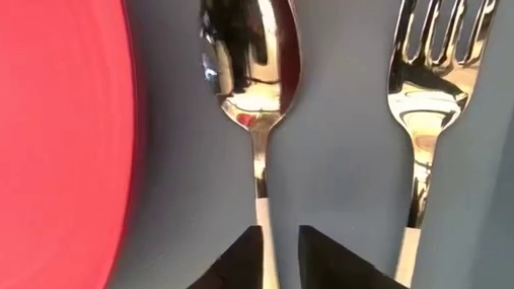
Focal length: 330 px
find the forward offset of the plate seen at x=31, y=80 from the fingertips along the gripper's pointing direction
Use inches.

Around 1.7 inches forward.

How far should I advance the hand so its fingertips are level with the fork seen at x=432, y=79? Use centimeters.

Estimated 1.4 centimeters.

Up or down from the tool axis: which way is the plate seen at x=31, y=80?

It's up in the gripper's frame.

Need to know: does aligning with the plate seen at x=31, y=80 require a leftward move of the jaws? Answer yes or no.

yes

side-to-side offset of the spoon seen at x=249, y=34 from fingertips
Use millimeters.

From here, 12 millimeters left.

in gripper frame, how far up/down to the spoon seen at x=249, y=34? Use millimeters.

It's 64 millimeters up in the gripper's frame.

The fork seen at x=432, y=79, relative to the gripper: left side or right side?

Right, judging by the image.

